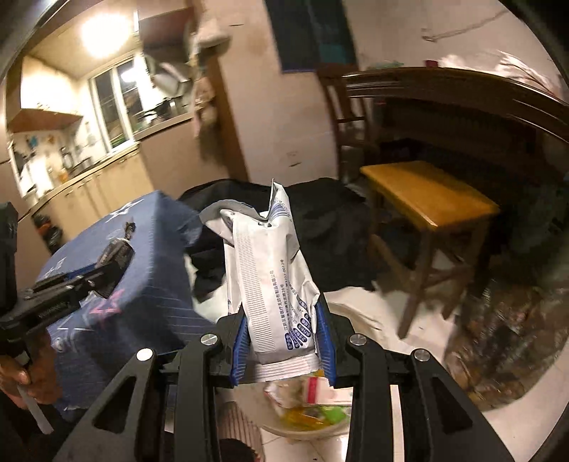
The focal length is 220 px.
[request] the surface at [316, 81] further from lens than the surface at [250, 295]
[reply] yep
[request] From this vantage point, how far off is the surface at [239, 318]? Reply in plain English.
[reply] 3.8 in, roughly.
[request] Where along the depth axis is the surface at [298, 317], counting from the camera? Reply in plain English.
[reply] Roughly 4.1 in.
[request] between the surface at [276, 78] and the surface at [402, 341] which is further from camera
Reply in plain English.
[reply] Farther: the surface at [276, 78]
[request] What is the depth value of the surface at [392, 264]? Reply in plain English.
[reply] Its depth is about 22.8 in.
